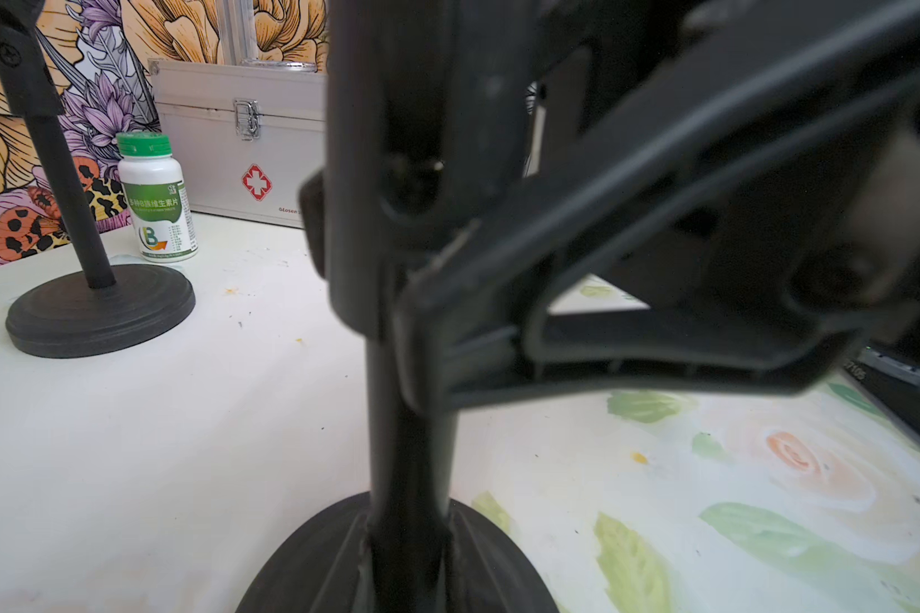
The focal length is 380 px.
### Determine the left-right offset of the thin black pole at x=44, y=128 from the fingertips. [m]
0.224 to the left

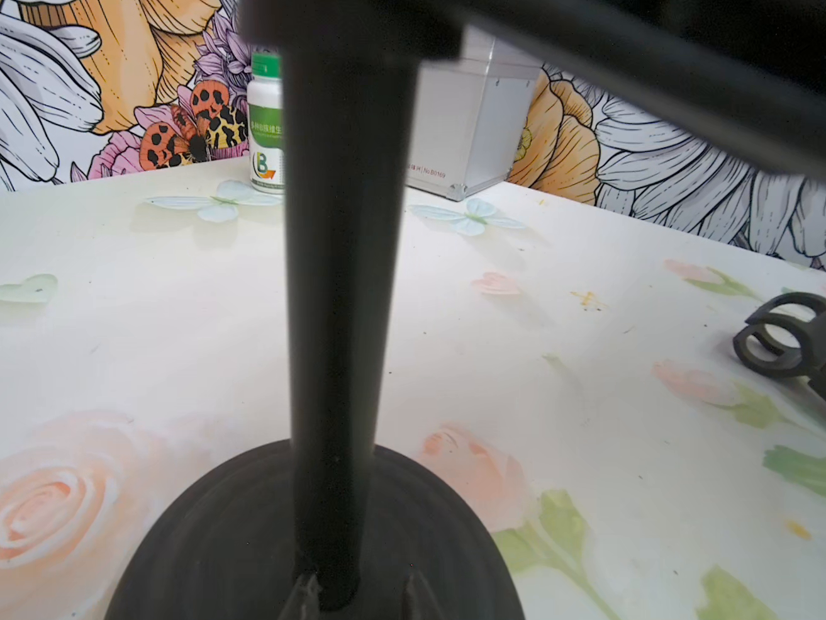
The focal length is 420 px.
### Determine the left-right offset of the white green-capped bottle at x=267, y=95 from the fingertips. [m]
0.088 to the left

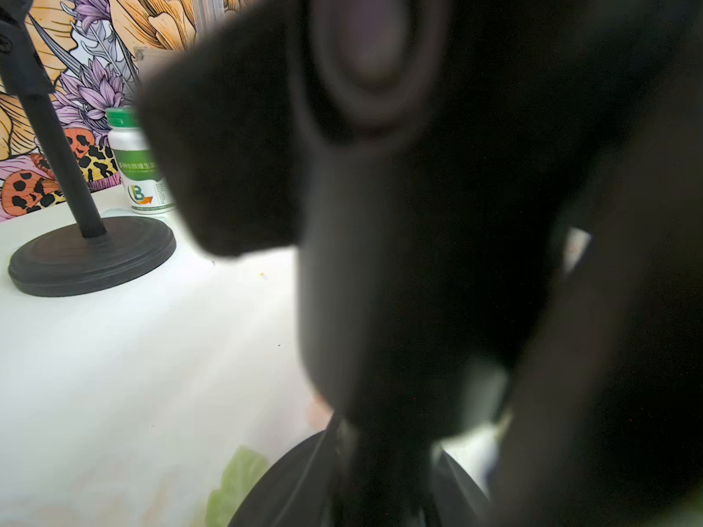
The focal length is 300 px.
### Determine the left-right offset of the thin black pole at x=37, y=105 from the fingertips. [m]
0.251 to the left

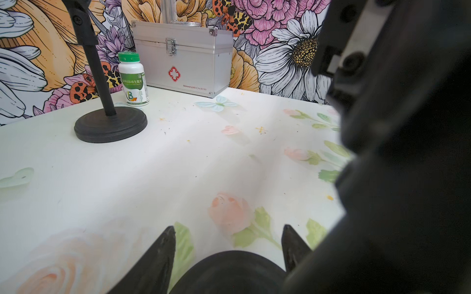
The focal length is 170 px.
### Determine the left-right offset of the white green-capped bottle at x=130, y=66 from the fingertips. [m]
0.220 to the left

